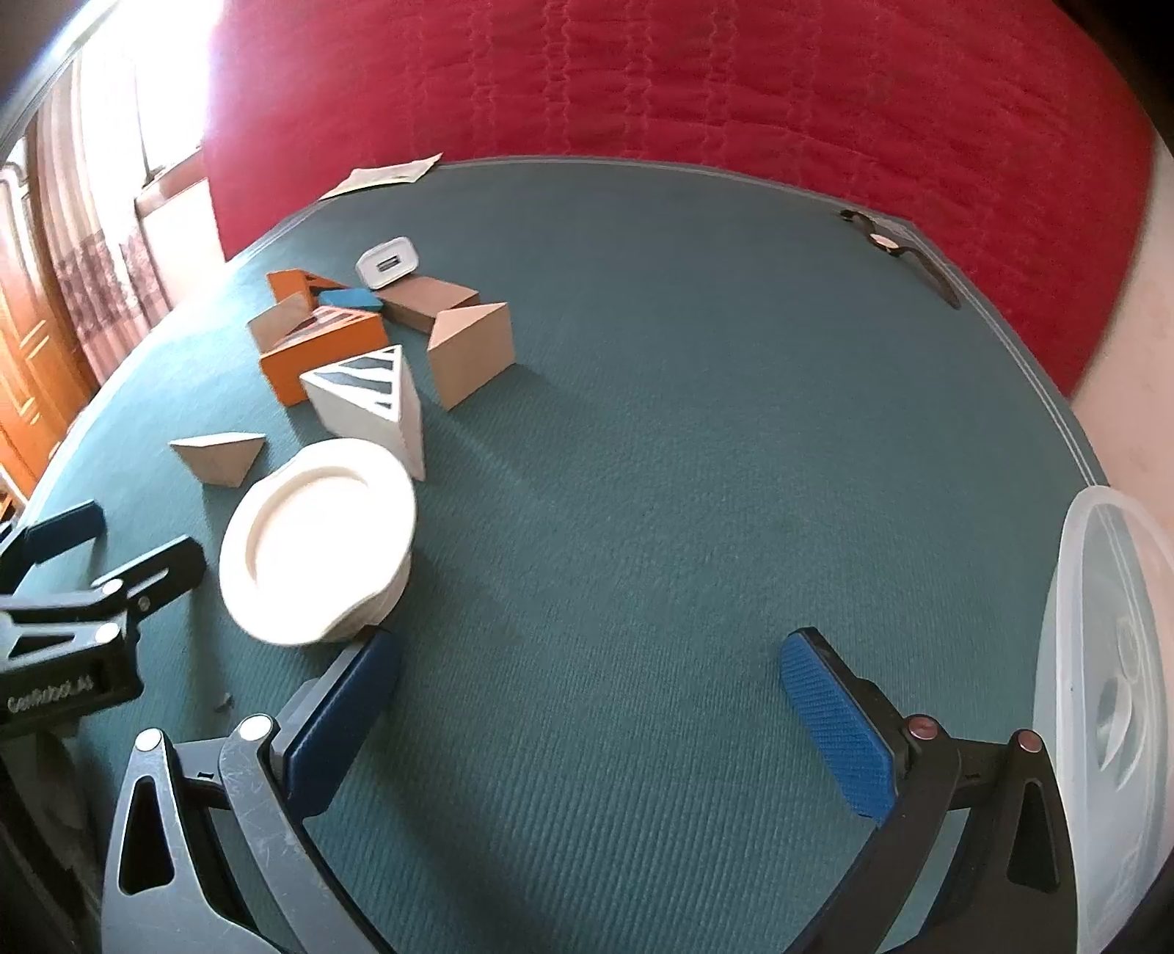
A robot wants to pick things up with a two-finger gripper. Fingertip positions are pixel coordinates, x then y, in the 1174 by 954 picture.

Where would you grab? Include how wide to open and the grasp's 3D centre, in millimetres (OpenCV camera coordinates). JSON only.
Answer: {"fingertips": [[401, 362], [550, 375]], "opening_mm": 64, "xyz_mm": [-45, -51, 168]}

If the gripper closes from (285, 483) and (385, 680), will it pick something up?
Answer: Yes

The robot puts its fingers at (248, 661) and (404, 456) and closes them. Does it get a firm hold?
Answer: No

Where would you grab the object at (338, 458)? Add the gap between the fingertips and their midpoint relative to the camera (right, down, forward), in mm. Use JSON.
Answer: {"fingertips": [[241, 638], [450, 502]], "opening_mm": 81, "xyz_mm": [-73, 22, 117]}

